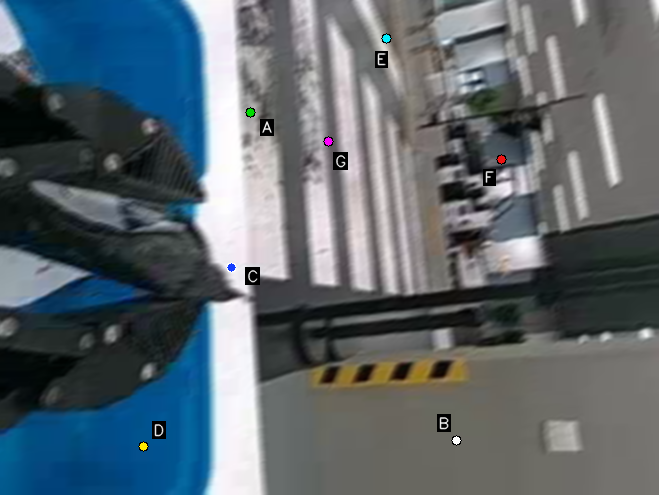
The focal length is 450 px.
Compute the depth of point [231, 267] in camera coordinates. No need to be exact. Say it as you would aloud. Forty-five centimetres.
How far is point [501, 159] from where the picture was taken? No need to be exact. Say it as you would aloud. Nine hundred fifty centimetres.
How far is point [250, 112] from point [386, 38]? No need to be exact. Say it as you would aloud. Four hundred thirty-nine centimetres.
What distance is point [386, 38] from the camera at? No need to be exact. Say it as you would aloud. Five hundred eighty-two centimetres.
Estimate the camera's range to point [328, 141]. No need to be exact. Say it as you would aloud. Three hundred six centimetres.
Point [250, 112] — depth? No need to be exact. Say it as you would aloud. Two hundred thirteen centimetres.
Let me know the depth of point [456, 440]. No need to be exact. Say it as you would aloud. Two hundred two centimetres.
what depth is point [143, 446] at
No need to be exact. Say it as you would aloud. Twenty-four centimetres.
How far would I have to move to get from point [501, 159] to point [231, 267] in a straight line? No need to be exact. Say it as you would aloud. One thousand one centimetres.
